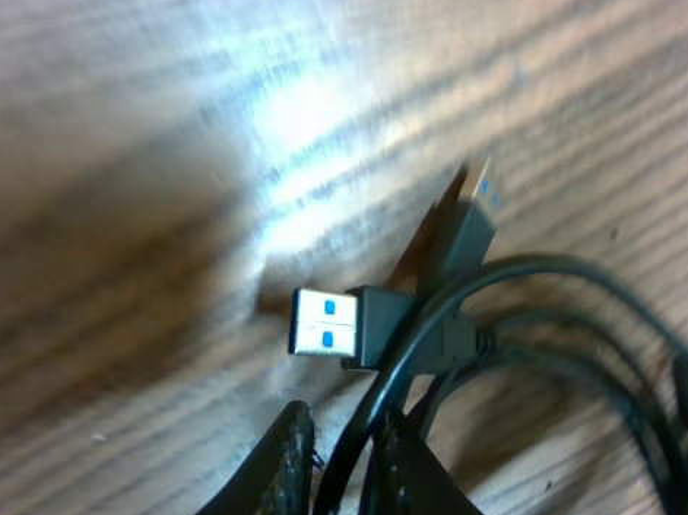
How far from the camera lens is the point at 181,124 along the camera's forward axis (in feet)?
0.333

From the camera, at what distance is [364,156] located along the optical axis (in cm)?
11.5

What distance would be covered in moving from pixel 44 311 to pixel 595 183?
14.6 cm

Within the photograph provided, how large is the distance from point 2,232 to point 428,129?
0.317ft

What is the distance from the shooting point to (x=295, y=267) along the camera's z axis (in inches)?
4.47

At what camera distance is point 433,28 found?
11.6cm

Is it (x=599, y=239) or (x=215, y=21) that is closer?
(x=215, y=21)

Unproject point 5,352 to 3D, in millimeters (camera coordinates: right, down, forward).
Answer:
(-69, 19, 97)

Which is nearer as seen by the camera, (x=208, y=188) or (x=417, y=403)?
(x=208, y=188)

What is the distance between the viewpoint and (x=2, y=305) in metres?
0.096

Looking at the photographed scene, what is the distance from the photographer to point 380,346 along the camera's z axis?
10.2 cm

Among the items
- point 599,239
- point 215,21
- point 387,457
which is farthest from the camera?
point 599,239

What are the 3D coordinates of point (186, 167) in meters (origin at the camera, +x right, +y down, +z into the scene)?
(-0.034, -0.020, 0.103)

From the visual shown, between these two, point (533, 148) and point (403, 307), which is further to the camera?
point (533, 148)

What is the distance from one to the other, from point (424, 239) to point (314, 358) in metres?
0.041

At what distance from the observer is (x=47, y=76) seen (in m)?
0.093

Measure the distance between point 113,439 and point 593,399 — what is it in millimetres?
139

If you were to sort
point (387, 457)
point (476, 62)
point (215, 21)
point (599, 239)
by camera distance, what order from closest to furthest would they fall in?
point (387, 457)
point (215, 21)
point (476, 62)
point (599, 239)

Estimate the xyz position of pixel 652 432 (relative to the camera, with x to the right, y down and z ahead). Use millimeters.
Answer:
(103, 59, 156)

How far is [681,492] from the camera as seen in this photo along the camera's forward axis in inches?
6.24

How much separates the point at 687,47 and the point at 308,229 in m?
0.131

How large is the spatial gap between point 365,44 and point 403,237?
47 mm

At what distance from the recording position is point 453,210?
0.121 m
